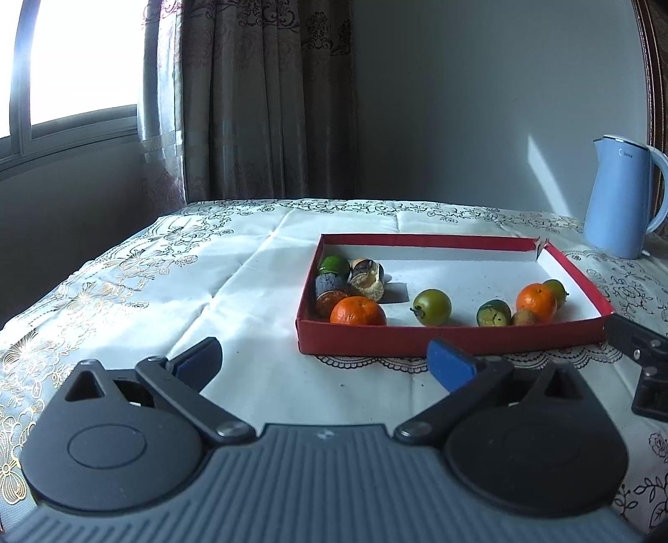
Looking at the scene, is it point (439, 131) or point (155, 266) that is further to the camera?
point (439, 131)

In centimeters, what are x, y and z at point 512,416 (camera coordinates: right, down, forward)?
(4.4, 3.5, 5.7)

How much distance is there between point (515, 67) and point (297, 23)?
79.3 cm

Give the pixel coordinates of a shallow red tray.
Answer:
(451, 337)

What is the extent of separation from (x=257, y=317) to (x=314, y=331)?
82 millimetres

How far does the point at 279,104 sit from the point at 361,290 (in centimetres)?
80.3

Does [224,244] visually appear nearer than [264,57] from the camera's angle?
Yes

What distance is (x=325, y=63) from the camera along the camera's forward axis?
106.0 cm

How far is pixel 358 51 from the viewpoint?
113.7cm

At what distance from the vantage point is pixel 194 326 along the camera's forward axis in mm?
274

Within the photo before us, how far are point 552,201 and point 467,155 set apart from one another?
0.375 metres

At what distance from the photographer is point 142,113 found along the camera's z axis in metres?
0.660

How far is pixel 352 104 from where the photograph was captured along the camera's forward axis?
4.061 feet

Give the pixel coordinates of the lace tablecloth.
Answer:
(175, 293)

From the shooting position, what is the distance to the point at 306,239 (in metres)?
0.465

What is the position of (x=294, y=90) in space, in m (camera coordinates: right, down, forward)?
(-0.100, -0.574, 0.908)

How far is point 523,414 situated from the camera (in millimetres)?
57

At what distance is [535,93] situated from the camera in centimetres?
80.6

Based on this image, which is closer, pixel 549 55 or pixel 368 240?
pixel 368 240
